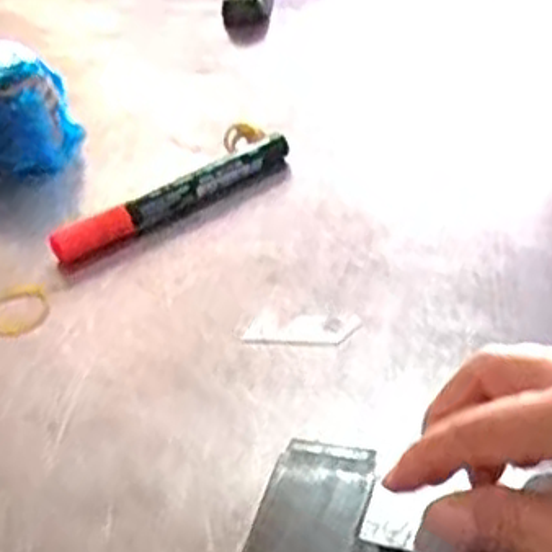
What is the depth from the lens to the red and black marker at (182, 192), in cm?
49.6
